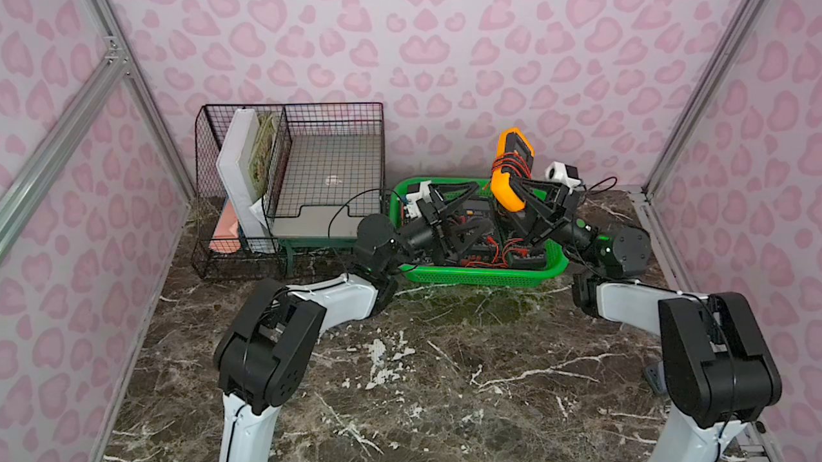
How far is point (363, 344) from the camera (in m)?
0.966
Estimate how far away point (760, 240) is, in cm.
92.6
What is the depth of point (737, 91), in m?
0.970
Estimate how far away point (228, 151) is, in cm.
94.1
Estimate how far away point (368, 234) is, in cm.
72.9
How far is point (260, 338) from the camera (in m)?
0.578
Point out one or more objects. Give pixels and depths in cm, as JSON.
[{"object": "black wire desk organizer", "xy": [282, 175], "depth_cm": 105.3}, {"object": "pink notebook", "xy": [224, 240], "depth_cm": 104.5}, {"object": "white upright folder", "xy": [245, 163], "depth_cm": 95.7}]
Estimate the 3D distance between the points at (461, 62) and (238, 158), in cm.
49.4
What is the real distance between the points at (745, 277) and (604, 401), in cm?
39.6
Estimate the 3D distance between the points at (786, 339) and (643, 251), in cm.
43.4
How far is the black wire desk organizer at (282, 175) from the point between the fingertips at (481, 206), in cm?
46.4
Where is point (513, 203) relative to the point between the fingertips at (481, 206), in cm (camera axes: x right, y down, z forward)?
3.8, -0.1, -6.3
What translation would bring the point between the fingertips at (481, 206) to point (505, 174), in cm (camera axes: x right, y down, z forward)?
2.5, -4.5, -7.0
